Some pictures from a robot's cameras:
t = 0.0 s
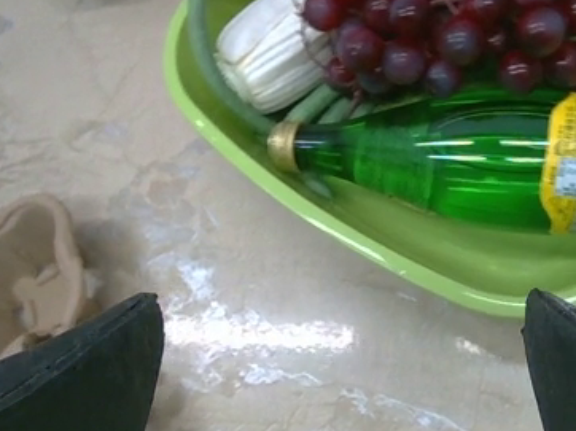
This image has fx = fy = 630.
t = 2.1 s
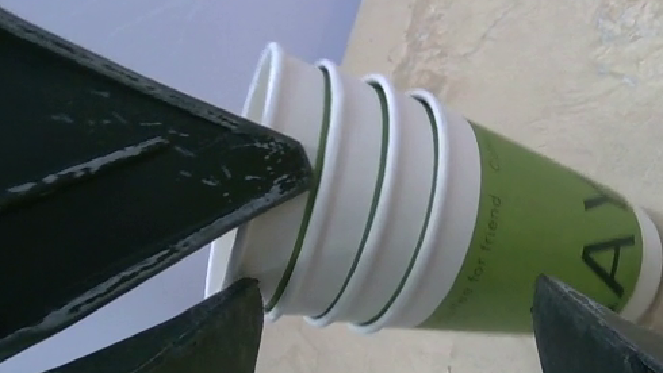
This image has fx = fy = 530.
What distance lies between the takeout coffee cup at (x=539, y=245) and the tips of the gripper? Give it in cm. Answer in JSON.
{"estimate_cm": 5.3}
